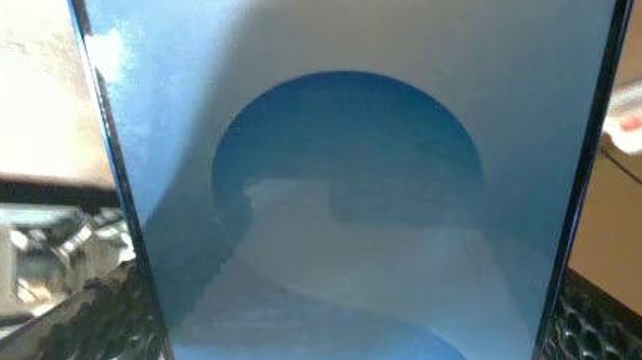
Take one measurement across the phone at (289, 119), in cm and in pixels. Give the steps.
Actual size ≈ 7.3 cm
Edges: (103, 119), (602, 119)
Size in pixels = 602 - 103 = 499 px
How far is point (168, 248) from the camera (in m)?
0.081
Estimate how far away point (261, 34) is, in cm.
6.5
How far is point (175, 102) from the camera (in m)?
0.070
